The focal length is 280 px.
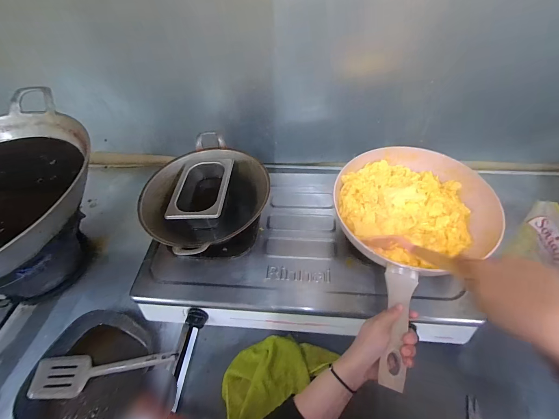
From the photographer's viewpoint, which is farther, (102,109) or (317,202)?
(102,109)

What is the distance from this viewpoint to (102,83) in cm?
84.7

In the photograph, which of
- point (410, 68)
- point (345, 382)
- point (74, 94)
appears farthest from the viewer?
point (74, 94)

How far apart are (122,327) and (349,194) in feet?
1.883

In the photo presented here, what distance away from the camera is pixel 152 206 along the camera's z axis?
0.611 m

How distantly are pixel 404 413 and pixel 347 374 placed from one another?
249mm

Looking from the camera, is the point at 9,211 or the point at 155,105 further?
the point at 155,105

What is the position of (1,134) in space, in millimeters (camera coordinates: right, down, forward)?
(-700, -188, 716)

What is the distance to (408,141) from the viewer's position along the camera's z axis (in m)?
0.815

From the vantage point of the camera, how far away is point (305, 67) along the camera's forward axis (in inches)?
28.32

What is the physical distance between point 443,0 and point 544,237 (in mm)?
498

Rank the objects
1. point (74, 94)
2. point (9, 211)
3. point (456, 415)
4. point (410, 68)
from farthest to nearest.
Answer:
point (74, 94)
point (410, 68)
point (9, 211)
point (456, 415)

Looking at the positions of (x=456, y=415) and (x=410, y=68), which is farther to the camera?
(x=410, y=68)

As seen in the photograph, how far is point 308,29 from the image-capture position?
655mm

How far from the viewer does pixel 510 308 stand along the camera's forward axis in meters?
0.258

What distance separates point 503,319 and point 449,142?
71.1cm

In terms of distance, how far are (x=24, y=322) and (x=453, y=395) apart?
35.99 inches

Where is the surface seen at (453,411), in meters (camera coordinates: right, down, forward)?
(0.318, 0.370, 0.504)

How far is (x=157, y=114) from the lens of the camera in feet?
3.055

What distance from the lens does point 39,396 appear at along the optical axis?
503 mm

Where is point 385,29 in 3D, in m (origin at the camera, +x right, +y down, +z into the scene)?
(0.238, -0.400, 0.649)

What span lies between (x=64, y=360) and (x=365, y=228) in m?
0.653

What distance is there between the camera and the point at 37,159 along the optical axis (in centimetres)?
64.5
